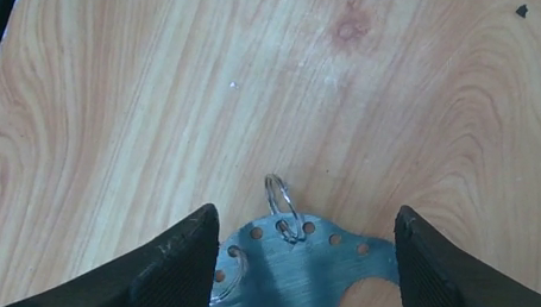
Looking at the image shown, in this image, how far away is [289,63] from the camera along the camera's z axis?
17.6cm

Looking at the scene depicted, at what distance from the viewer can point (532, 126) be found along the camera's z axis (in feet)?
0.540

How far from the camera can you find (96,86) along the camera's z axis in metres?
0.186

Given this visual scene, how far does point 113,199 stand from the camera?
0.606 ft

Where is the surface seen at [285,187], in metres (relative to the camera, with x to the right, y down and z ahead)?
(0.006, 0.012, 0.176)

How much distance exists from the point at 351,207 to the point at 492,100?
0.198 ft

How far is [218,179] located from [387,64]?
70 mm

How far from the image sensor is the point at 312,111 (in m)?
0.175

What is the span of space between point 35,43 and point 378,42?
0.121 m

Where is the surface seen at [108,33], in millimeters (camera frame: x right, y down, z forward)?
(-56, -42, 185)

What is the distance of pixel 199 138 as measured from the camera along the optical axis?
18.1 cm

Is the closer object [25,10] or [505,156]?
[505,156]

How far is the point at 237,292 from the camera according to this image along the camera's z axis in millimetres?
178

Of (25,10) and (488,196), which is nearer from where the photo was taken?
(488,196)

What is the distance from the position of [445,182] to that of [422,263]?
73 mm

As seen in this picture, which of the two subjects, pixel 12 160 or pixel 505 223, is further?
pixel 12 160

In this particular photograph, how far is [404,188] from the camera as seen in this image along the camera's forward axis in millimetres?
171

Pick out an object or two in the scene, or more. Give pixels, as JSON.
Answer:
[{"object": "small wire ring", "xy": [282, 207]}]
